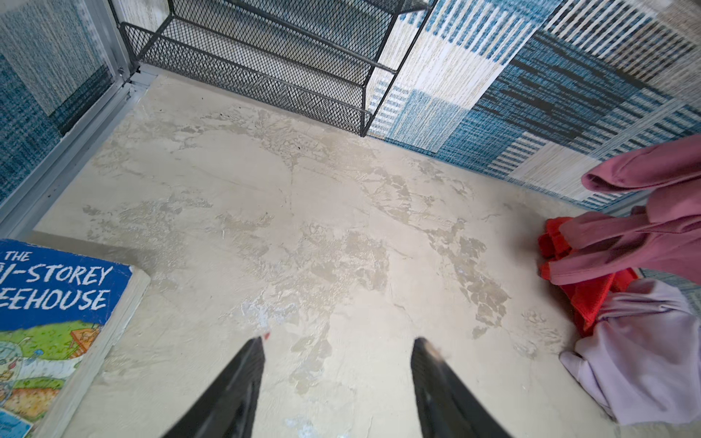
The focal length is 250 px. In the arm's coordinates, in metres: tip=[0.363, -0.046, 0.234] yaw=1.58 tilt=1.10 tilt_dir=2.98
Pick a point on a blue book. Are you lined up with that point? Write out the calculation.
Blue book: pixel (69, 297)
Going straight down, the gripper lands at: (272, 381)
Error right in the picture ≈ -0.193 m
Error up in the picture ≈ 0.059 m
Picture right, in the arm's axes = (cos(yaw), sin(yaw)) = (cos(1.58), sin(1.58)) = (-0.009, 1.000)
Picture up, in the arm's axes = (-sin(yaw), cos(yaw)) = (-1.000, -0.009)
Move = error right × picture right + error up × picture up = -0.193 × (-0.009, 1.000) + 0.059 × (-1.000, -0.009) = (-0.057, -0.194) m
Target = tip + move = (0.363, -0.046) + (-0.057, -0.194) = (0.306, -0.240) m
Length of the move = √((-0.057)² + (-0.194)²) = 0.202 m
Lined up (within 0.02 m)? 0.202 ≥ 0.02, so no
